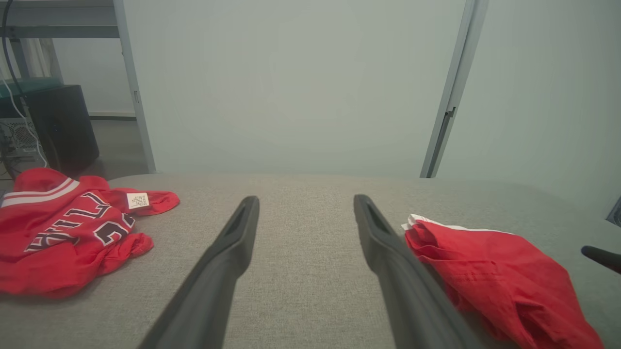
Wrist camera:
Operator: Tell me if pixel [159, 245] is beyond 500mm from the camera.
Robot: No
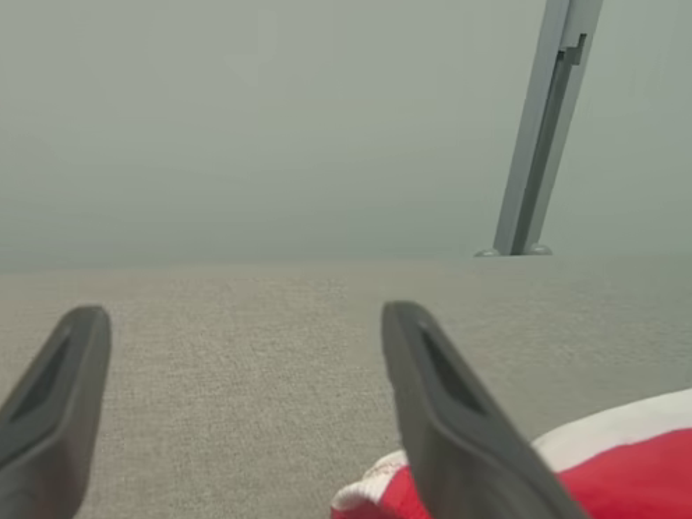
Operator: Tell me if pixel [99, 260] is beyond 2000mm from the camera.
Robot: No
